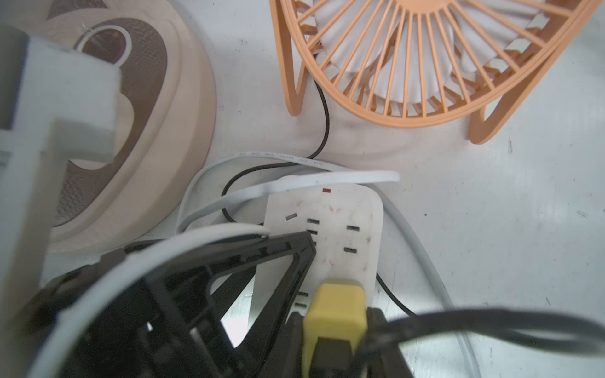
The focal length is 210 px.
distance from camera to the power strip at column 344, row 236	0.130m
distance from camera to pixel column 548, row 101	0.158m
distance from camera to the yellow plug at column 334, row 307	0.083m
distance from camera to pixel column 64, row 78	0.075m
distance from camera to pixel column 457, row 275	0.151m
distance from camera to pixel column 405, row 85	0.106m
